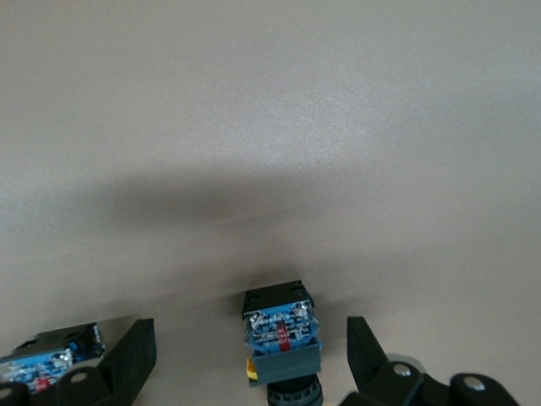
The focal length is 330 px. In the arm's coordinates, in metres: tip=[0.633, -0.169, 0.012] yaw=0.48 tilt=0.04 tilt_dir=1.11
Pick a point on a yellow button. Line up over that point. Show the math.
Yellow button: at (281, 334)
Going straight down, the gripper lands at: (250, 323)
Offset right in the image ≈ 0.016 m
Offset up in the image ≈ -0.004 m
Image right, in the arm's axes = (cos(yaw), sin(yaw)) = (cos(0.48), sin(0.48)) = (0.887, 0.462)
Image up, in the arm's axes = (-sin(yaw), cos(yaw)) = (-0.462, 0.887)
Move = offset right × image right + offset up × image up = 0.016 × (0.887, 0.462) + (-0.004) × (-0.462, 0.887) = (0.016, 0.004) m
New position = tip + move = (0.633, -0.169) + (0.016, 0.004) = (0.649, -0.165) m
Length of the move = √(0.016² + 0.004²) = 0.016 m
Lined up before the move (within 0.02 m)? 0.016 < 0.02, so yes
